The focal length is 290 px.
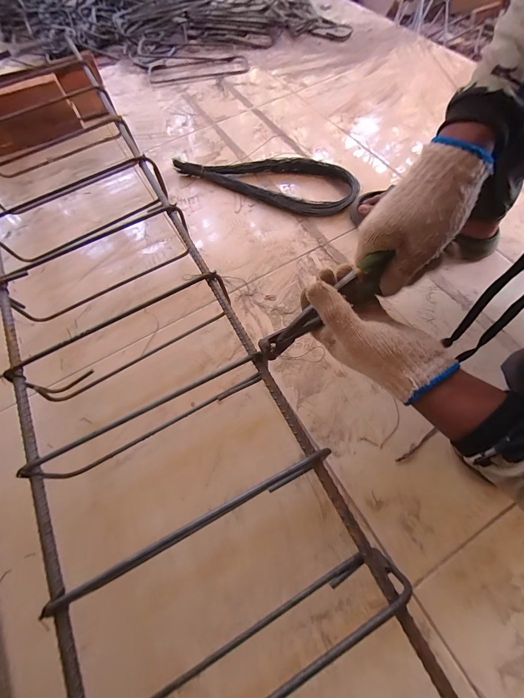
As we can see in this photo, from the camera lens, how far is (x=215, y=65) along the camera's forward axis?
2.908 ft

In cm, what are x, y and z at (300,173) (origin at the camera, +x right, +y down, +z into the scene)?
(8.9, -40.4, 65.9)

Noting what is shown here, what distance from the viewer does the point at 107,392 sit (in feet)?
1.566

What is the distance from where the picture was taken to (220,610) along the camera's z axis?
349mm

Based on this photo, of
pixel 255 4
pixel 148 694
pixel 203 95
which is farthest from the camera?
pixel 255 4

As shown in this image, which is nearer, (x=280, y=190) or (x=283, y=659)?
(x=283, y=659)

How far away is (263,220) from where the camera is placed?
614 mm

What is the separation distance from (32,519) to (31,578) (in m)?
0.072

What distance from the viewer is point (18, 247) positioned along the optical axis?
62.4cm

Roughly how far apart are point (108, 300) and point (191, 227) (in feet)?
0.755

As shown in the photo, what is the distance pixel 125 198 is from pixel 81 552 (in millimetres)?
695

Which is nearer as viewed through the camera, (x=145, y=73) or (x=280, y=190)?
(x=280, y=190)

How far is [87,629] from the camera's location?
0.352m

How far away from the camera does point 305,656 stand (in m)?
0.325

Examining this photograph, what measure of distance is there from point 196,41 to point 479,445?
1361 millimetres

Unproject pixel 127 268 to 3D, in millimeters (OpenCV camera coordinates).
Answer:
(-269, -162, 575)

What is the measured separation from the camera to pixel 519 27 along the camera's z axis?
0.217m

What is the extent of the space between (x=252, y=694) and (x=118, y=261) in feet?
2.272

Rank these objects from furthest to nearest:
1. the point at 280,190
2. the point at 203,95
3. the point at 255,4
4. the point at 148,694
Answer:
the point at 255,4
the point at 203,95
the point at 280,190
the point at 148,694

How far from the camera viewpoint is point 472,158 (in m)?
0.230

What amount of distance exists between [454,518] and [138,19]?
1550mm

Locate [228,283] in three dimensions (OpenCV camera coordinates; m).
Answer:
(-0.064, -0.127, 0.554)

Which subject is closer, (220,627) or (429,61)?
(220,627)
